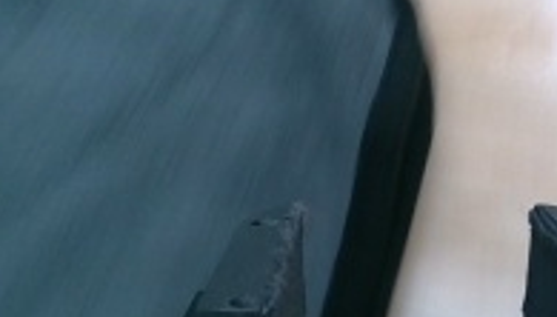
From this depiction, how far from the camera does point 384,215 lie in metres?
0.147

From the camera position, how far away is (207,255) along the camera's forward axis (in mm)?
144

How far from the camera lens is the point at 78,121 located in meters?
0.188

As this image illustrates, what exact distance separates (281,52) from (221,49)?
0.065ft

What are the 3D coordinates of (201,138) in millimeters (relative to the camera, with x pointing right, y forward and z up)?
(-20, 175, 5)

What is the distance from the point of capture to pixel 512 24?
17.5 cm

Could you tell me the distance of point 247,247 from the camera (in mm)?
87

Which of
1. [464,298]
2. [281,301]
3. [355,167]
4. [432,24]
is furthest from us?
[432,24]

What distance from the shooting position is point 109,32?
209 mm

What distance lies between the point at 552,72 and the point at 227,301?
0.126 meters

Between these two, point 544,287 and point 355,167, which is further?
point 355,167

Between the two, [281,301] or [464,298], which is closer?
[281,301]

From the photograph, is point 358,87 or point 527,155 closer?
point 527,155

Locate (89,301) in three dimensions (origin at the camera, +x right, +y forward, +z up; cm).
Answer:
(-4.1, 14.1, -3.2)

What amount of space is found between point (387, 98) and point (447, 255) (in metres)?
0.049

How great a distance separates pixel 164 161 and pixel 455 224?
0.078 m

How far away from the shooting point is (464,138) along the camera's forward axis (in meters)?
0.156

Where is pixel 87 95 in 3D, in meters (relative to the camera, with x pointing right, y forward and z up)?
(-0.055, 0.194, 0.018)

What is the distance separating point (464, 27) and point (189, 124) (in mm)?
83

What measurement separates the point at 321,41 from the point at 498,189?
0.226ft

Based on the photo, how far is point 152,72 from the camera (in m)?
0.195

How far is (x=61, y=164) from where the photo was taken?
17.9 centimetres

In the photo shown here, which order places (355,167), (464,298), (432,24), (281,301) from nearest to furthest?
(281,301) < (464,298) < (355,167) < (432,24)
